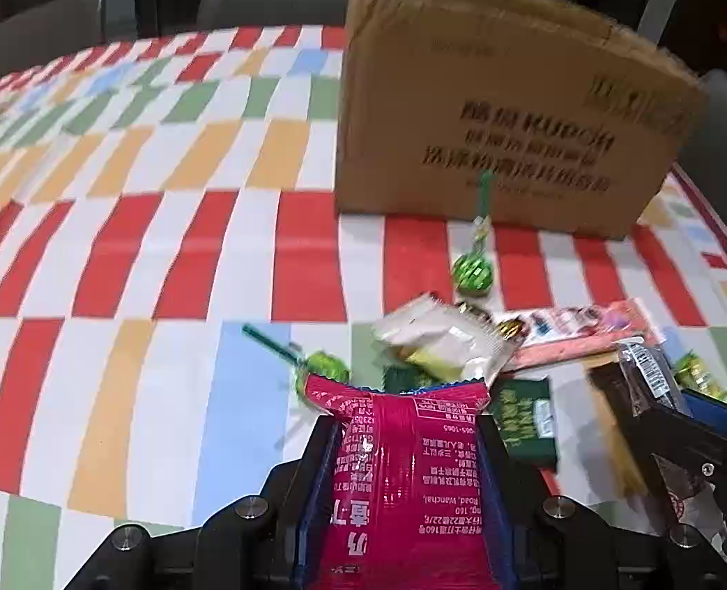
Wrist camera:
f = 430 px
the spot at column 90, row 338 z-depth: 20.9 cm
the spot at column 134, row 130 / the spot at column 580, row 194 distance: 39.3 cm
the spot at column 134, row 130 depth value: 35.2 cm
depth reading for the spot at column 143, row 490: 16.3 cm
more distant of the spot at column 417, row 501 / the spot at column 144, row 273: the spot at column 144, row 273
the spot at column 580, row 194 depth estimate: 26.2 cm
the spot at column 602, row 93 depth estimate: 19.9 cm
